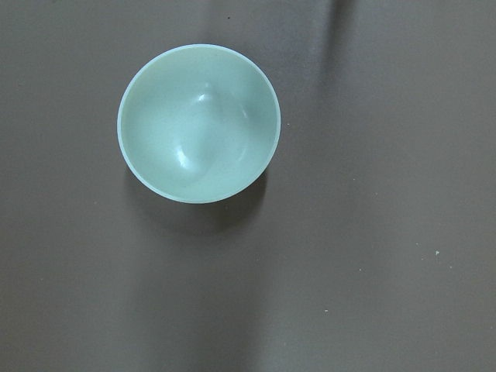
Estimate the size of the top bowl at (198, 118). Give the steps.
Physical span ≈ 13.5 cm
Opposite edges: (117, 123), (280, 123)
Apparent span = 280 - 117 = 163 px
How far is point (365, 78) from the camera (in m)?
0.353
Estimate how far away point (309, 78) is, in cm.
35.5
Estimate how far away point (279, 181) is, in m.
0.344
